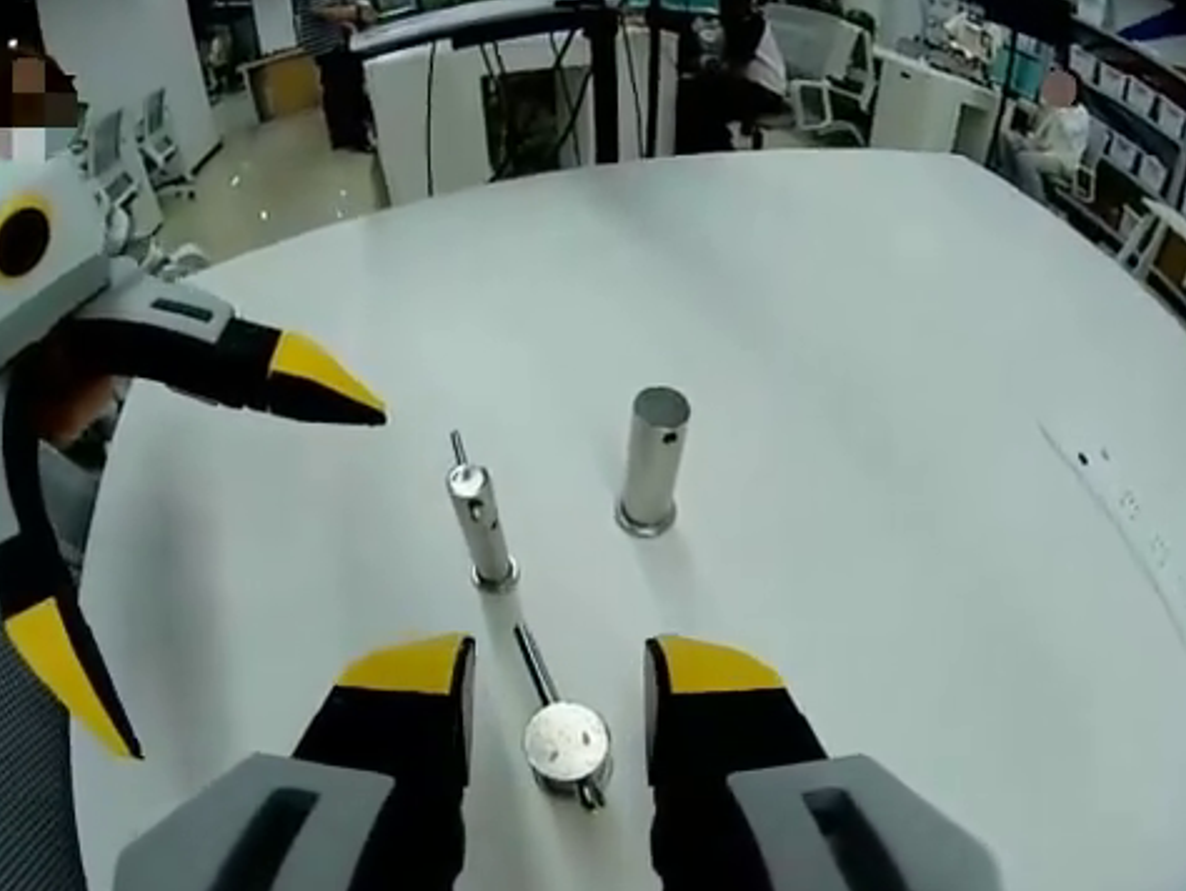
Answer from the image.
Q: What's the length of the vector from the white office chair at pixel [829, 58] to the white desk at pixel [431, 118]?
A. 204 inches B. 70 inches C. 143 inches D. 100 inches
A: B.
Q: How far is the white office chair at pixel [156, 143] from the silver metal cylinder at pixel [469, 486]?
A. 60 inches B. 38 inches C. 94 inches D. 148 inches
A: D.
